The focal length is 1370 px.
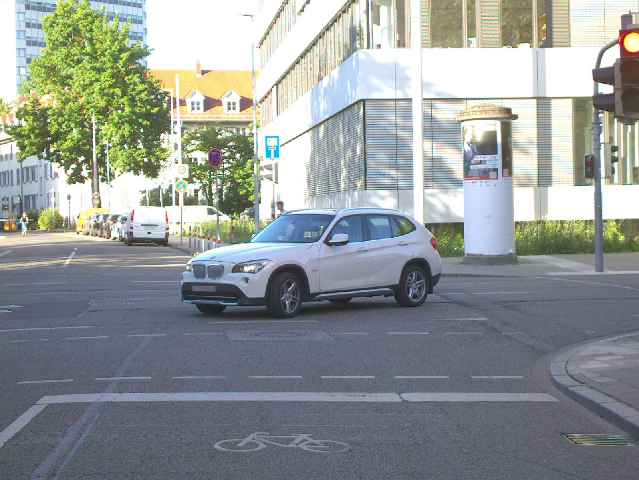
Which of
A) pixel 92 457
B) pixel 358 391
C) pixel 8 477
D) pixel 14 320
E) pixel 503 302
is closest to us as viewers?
pixel 8 477

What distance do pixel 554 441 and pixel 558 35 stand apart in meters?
41.6

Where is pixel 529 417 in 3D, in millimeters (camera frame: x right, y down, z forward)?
(1628, 1362, 10622)

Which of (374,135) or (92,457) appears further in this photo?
(374,135)

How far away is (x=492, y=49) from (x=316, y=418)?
38179 mm

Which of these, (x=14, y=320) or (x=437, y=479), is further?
(x=14, y=320)

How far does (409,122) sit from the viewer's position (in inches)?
1855

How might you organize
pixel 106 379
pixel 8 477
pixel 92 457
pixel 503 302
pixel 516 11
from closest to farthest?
pixel 8 477, pixel 92 457, pixel 106 379, pixel 503 302, pixel 516 11

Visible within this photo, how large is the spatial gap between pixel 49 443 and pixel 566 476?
136 inches

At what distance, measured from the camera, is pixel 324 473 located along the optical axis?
27.1 ft

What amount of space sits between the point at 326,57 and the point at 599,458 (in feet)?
176

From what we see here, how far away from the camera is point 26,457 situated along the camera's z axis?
8690 millimetres

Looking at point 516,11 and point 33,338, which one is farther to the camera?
point 516,11

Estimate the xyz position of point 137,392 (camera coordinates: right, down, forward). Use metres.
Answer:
(-1.57, 1.31, 11.81)

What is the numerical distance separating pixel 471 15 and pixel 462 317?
34575 millimetres

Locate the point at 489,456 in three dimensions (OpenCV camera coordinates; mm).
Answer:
(1109, 1394, 8908)

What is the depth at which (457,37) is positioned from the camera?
5192cm

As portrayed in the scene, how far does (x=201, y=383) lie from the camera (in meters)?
12.4

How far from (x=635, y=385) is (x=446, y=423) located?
2.45m

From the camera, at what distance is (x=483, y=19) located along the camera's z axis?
52.2m

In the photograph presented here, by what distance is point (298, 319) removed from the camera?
1915cm

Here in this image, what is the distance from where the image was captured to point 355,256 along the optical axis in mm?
19988

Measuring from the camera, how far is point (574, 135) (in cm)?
4782
